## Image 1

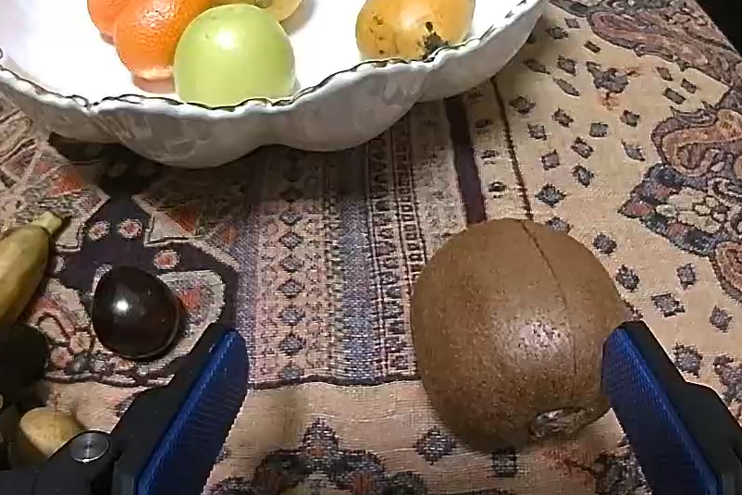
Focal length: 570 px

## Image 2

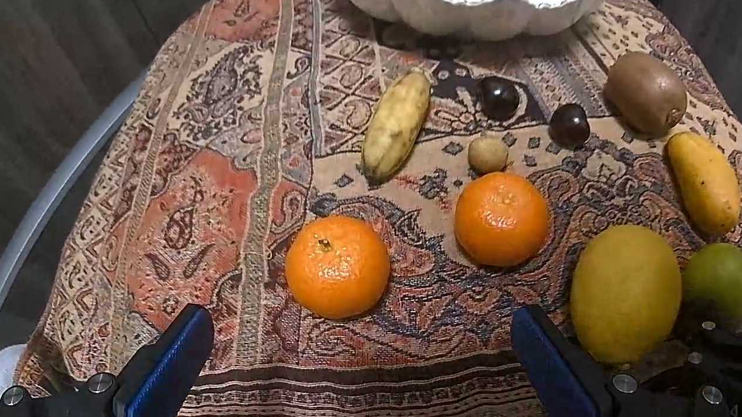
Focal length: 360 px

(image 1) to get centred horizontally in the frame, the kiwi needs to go left.
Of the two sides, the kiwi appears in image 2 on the right.
